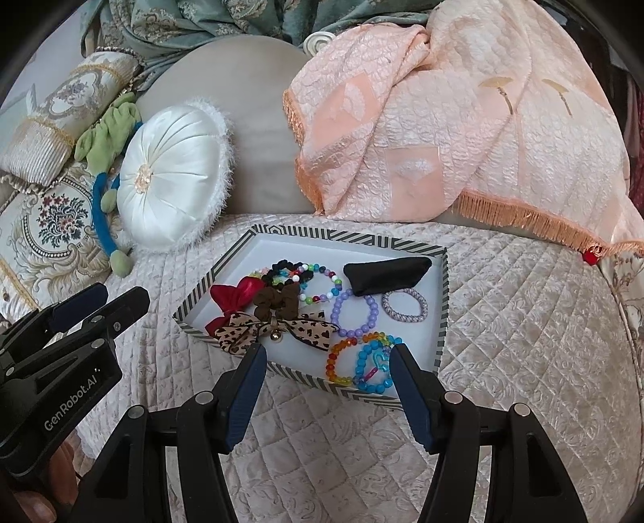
the spot where the leopard bow near (244,327) is: what camera-relative move (left/right, up/down, forward/back) gets the black pouch near (399,273) there? [centimetres] Use signs: + is right and up and forward. [-18.6, -6.5, -2.2]
Please say whether the black pouch near (399,273) appears left or right of the red bow near (231,298) in the photo. right
